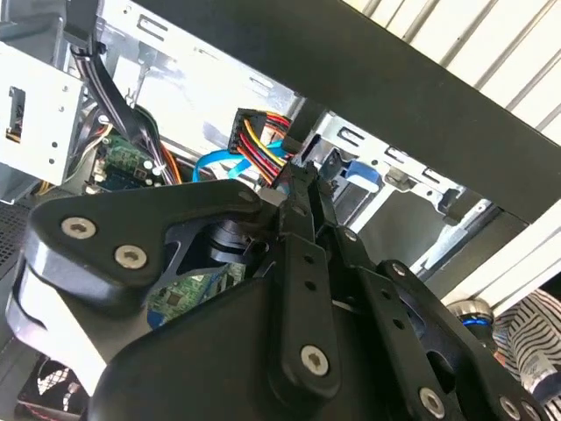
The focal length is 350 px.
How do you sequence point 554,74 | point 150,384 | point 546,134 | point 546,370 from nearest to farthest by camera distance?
point 150,384, point 554,74, point 546,134, point 546,370

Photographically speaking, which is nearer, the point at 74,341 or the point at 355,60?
the point at 74,341

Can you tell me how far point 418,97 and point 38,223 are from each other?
13.5 centimetres

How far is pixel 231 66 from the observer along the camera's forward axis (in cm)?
13.6

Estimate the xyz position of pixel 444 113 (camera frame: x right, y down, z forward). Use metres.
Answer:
(0.069, -0.039, 0.143)

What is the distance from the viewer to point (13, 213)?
1.041 feet

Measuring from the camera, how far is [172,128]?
333 mm

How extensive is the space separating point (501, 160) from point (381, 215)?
148 mm

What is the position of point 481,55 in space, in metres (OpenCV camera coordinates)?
(0.175, -0.131, 0.296)

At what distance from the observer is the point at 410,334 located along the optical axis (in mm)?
86

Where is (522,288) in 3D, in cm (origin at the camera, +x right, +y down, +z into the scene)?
(31.1, 10.2, 43.9)

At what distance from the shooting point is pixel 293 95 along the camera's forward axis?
0.145 meters

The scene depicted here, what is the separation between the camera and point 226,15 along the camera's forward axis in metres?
0.126

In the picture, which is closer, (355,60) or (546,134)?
(355,60)

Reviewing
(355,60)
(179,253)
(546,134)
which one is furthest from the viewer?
(546,134)

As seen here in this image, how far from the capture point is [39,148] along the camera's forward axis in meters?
0.168

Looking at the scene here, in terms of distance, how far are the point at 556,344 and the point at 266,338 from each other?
0.757 meters

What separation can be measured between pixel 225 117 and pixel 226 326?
27.8cm

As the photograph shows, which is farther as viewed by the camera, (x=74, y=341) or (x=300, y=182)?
(x=300, y=182)

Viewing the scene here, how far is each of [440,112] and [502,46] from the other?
0.217m

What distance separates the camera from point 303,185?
0.149 meters

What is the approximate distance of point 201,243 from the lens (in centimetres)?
10.9

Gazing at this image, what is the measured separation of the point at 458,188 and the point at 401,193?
0.113 m
